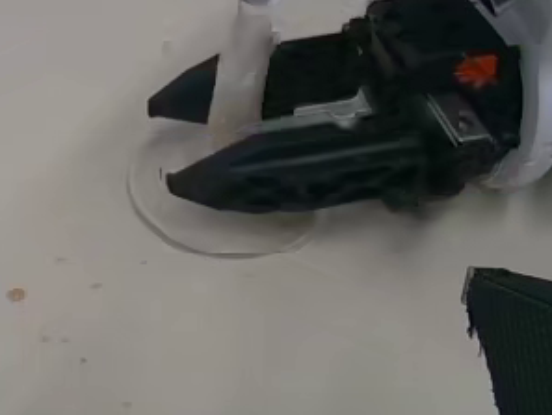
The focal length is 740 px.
**Question:** How far is point [131, 205] from me, looking through this camera? No need to be exact.
**Answer:** About 0.23 m

**Question:** Depth to point [287, 254], please. No need to be exact.
**Answer:** About 0.22 m

**Question:** In this picture, how far from the camera is point [407, 90]? No need to be exact.
**Answer:** About 0.22 m

**Question:** Work out which of point [335, 146] and point [352, 30] is closer to the camera.
**Answer:** Point [335, 146]

**Question:** Please tell me the depth of point [413, 179] as seen from the camera. No need to be exact.
**Answer:** About 0.22 m

